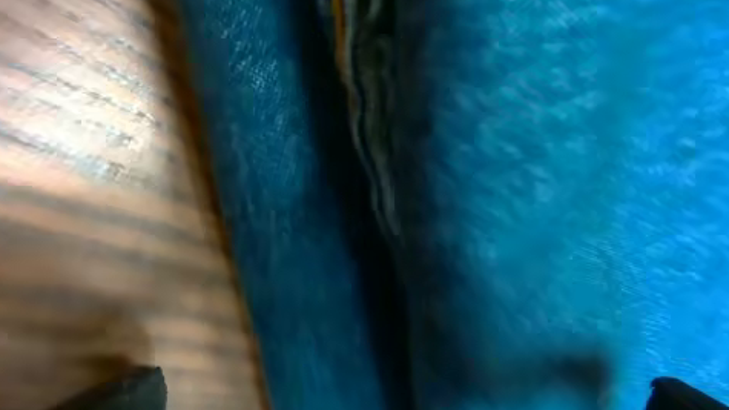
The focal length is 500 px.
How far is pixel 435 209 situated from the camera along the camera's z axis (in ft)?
0.266

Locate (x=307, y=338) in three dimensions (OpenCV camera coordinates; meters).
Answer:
(-0.012, 0.028, 0.107)

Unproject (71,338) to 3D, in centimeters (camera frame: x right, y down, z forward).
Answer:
(-5.3, 2.4, 9.3)

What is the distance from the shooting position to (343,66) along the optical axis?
86 mm

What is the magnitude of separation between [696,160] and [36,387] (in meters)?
0.129

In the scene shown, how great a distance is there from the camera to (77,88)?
85 mm

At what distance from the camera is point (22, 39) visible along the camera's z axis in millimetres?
79

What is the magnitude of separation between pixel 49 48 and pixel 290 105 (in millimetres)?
38

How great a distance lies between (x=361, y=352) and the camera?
107 mm

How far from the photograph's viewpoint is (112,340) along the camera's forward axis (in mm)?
97

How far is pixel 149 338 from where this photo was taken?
0.332ft

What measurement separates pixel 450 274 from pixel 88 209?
64 millimetres

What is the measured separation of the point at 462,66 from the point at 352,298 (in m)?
0.054

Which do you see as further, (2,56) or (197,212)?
(197,212)

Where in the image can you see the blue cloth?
[524, 171]

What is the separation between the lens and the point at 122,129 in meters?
0.090
